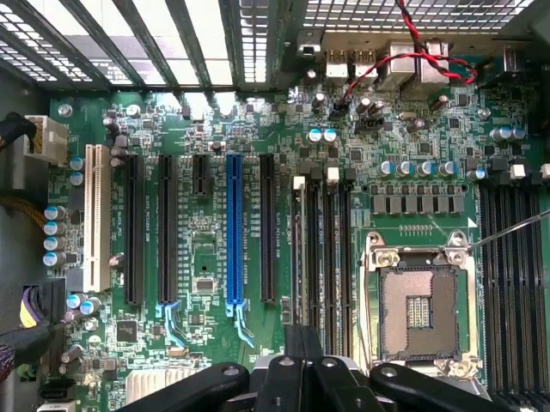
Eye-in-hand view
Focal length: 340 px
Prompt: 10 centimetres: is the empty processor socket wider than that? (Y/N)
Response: N

